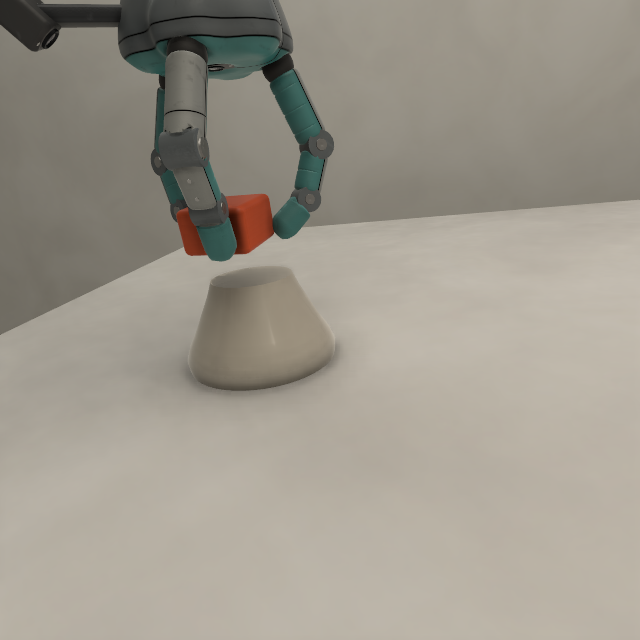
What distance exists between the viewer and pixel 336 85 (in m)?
1.387

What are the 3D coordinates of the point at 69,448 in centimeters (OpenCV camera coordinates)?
(-13.3, 6.8, 23.7)

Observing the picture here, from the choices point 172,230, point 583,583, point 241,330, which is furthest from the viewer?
point 172,230

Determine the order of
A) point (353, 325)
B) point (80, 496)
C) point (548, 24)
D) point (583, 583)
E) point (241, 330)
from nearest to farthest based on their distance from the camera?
point (583, 583) → point (80, 496) → point (241, 330) → point (353, 325) → point (548, 24)

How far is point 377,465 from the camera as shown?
0.654ft

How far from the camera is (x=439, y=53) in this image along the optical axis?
4.335ft

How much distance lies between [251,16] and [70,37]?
64.45 inches

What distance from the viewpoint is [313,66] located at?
1377 millimetres

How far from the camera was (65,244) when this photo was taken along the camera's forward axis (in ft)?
5.570

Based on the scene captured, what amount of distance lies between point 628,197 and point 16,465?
1.675 metres

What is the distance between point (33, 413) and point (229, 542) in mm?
184

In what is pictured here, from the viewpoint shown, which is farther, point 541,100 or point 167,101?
point 541,100

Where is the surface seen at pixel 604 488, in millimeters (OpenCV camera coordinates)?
(110, 65, 173)

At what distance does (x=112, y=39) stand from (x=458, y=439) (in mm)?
1706

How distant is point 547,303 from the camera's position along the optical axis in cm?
36.8

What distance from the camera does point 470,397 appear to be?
0.245m

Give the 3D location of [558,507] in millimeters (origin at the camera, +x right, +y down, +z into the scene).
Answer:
(89, 70, 167)

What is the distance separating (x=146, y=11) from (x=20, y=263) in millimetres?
1888

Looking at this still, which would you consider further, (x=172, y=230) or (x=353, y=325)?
(x=172, y=230)

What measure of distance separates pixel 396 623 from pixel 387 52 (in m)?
1.511

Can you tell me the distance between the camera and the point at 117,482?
0.677 ft

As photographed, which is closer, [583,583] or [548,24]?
[583,583]

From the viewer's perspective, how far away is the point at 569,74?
51.07 inches
